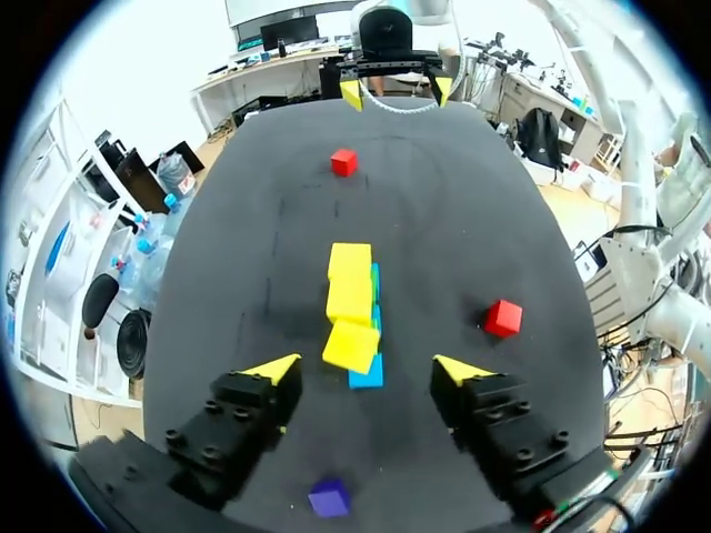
### Is point (232, 379) less than 20 cm out from the lens? (yes/no)
yes

### Is point (537, 122) less than 52 cm out from the lens? (yes/no)
no

### Is point (358, 249) less than 12 cm out from the lens? (yes/no)
no

### Is point (334, 167) less than 20 cm out from the lens? (yes/no)
no

